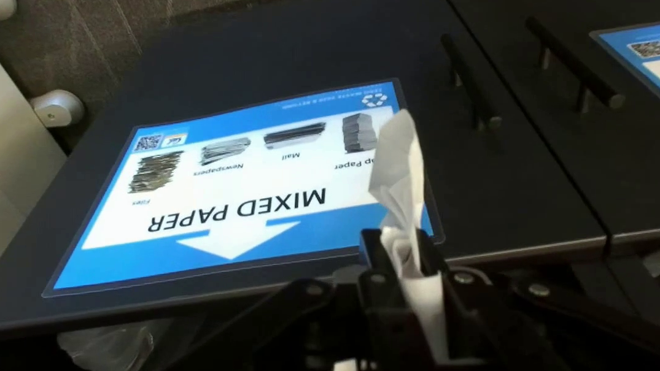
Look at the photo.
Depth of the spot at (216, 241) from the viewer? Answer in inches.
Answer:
12.9 in.
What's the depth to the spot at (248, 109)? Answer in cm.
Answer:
47.0 cm.
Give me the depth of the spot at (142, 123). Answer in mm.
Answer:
499 mm.
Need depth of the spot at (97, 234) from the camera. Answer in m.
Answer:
0.364 m.
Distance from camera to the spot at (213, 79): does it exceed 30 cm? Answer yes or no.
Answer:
Yes.
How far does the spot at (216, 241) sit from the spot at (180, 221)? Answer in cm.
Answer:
4.6 cm.
